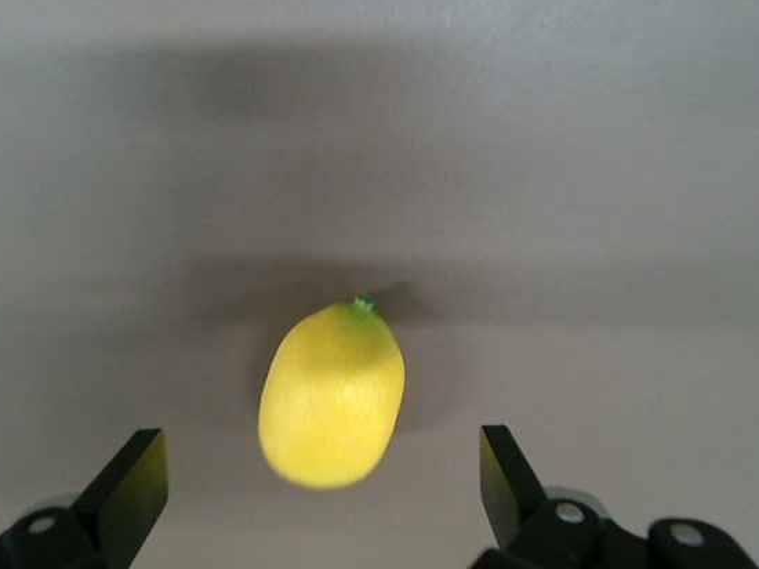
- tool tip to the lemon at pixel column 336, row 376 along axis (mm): 59
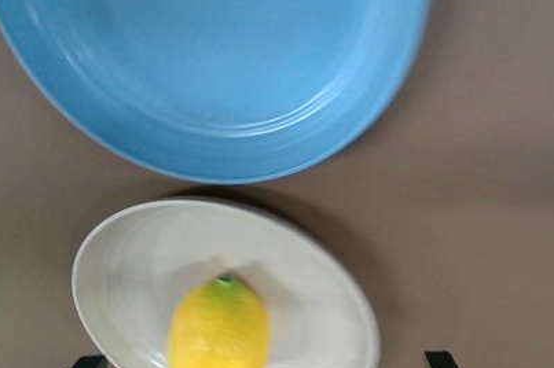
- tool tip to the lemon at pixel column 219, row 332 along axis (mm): 132
